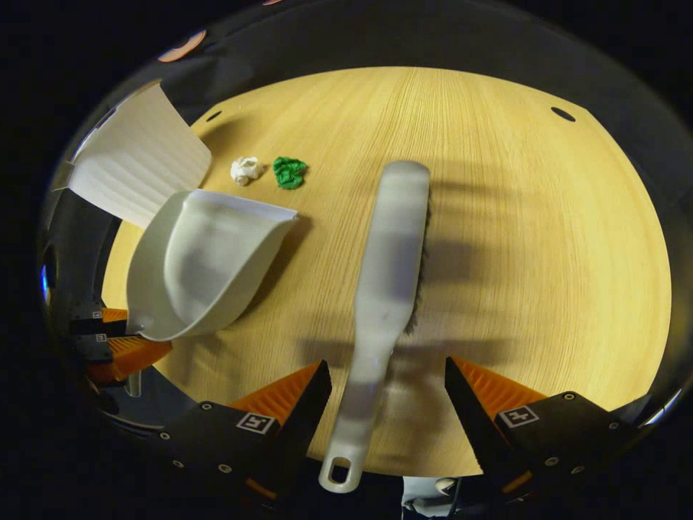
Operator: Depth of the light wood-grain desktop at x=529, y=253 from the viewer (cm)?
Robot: 15.4 cm
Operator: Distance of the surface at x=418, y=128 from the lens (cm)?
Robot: 24.0 cm
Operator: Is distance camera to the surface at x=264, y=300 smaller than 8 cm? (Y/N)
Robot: N
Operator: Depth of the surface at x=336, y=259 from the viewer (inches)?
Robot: 7.7 in
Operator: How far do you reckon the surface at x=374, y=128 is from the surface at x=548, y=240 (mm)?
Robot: 243 mm
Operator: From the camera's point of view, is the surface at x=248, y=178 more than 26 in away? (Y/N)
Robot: N
